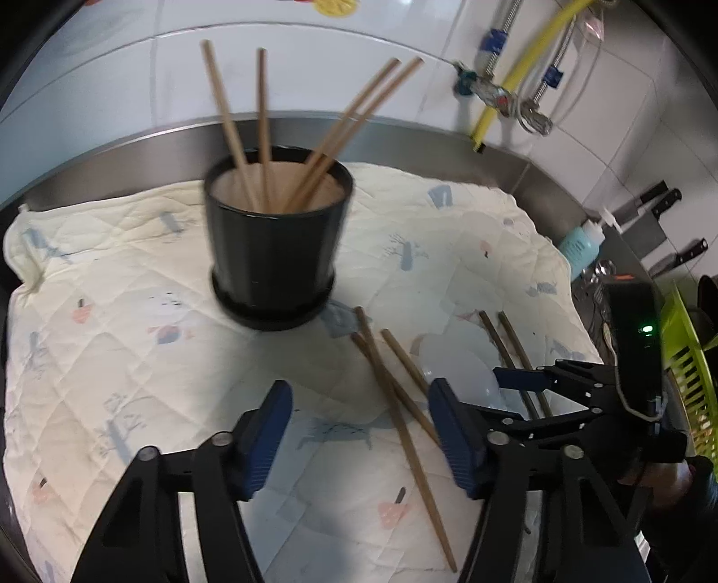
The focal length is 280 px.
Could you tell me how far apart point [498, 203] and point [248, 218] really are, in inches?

18.0 in

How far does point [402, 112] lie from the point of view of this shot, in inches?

11.6 in

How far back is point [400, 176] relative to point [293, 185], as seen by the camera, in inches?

5.6 in

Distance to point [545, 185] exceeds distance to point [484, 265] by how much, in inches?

3.4 in

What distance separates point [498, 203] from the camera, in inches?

17.0 in

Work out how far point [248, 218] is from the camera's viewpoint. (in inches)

5.2 in

